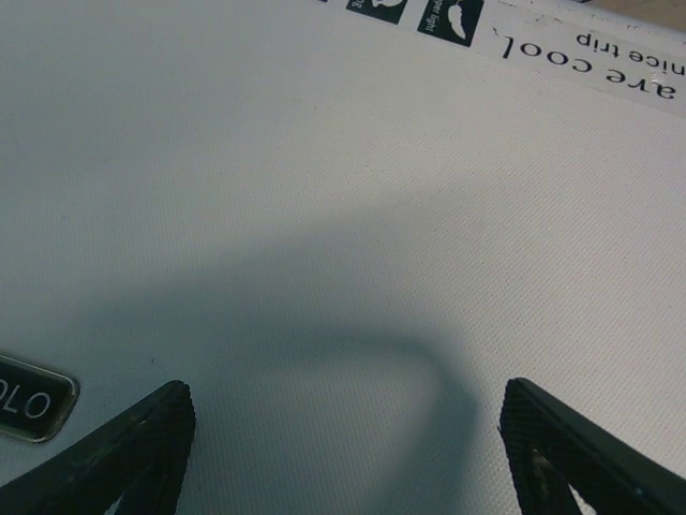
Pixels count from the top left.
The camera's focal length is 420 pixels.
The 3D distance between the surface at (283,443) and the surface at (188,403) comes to 0.9 inches.
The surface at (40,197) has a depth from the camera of 4.5 inches.
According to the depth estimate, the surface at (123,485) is 2.7 inches from the camera.
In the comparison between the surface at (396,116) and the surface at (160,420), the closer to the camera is the surface at (160,420).
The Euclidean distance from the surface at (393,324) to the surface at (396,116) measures 2.6 inches.
